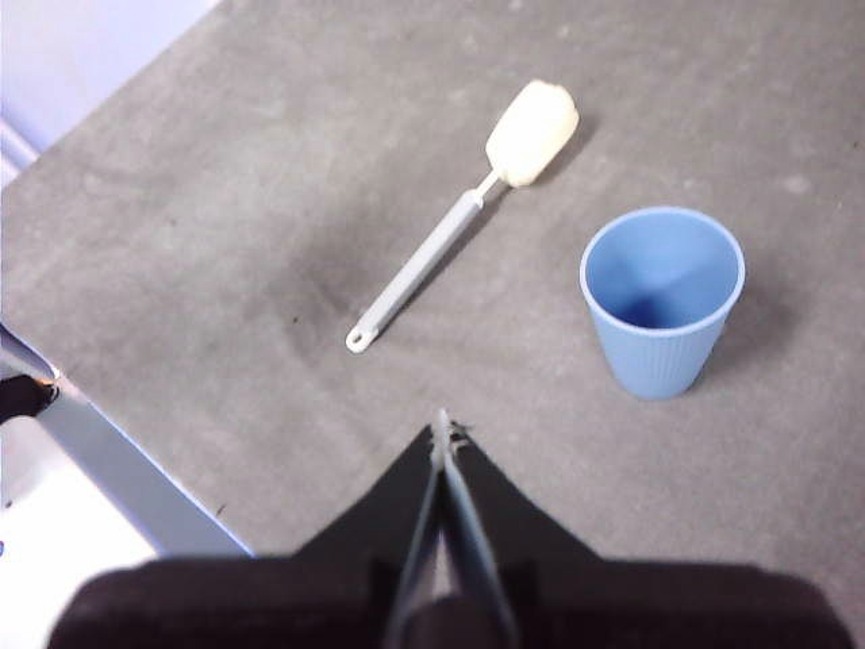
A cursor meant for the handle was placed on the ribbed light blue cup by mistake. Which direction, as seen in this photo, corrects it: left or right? Left
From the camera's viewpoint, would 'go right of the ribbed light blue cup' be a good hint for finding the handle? No
